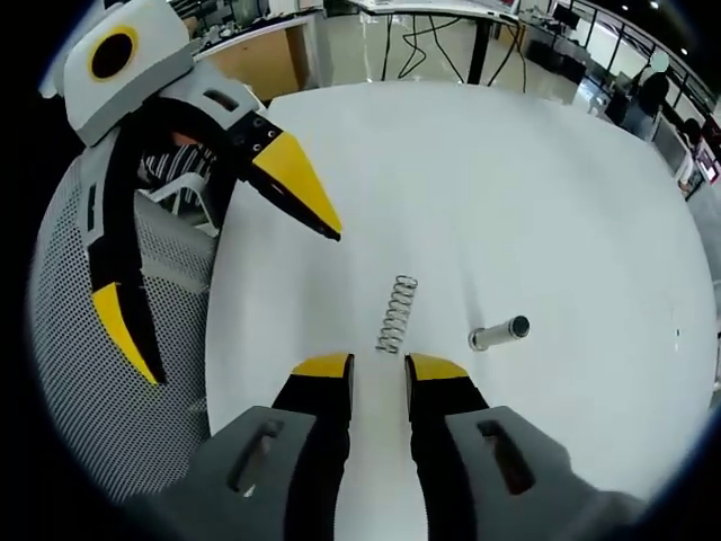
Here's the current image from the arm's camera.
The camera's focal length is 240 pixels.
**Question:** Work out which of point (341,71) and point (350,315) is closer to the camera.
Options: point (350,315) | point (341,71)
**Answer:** point (350,315)

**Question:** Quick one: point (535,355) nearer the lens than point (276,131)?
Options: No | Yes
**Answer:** No

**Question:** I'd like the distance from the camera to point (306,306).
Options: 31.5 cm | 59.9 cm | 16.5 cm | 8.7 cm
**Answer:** 16.5 cm

